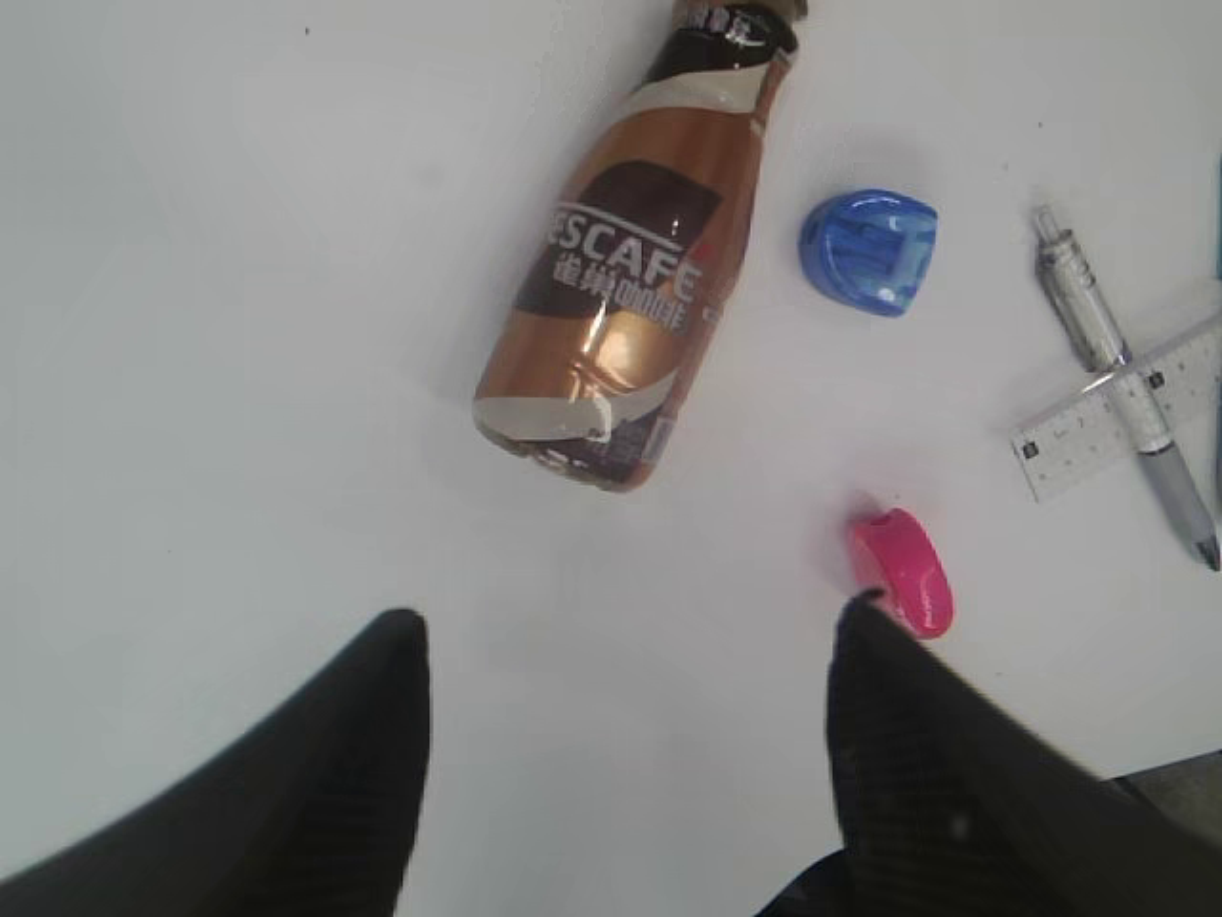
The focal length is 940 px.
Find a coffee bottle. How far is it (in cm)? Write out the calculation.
Position in the image: (615, 289)
Edges: (566, 187), (742, 263)
Apparent size = sqrt((742 - 566)**2 + (263 - 187)**2) = 192 px
Real size ~ 5.3 cm
Distance from the camera = focal length * real size / apparent size = 940 * 5.3 / 192 = 25.9 cm
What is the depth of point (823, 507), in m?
0.33
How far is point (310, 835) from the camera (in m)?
0.08
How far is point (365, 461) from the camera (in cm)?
30.2
